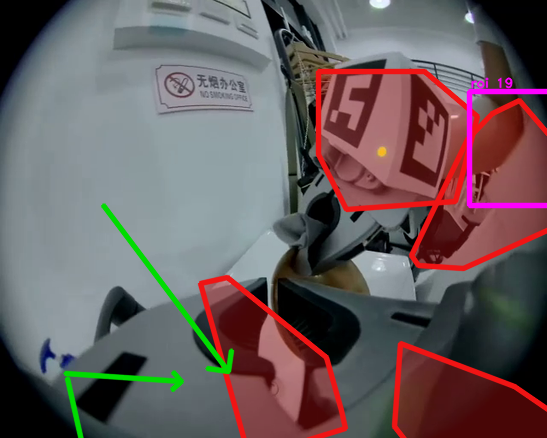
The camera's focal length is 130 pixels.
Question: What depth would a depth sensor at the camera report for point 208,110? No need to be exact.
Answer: 0.22 m

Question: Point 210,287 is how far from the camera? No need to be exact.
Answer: 0.28 m

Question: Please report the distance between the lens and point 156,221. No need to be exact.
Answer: 0.18 m

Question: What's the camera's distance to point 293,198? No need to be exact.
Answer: 0.50 m

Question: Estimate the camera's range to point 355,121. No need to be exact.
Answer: 0.07 m

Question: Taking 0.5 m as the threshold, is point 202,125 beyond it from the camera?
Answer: nope

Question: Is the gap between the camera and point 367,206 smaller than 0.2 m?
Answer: yep

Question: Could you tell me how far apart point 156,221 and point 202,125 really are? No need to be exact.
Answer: 0.21 m

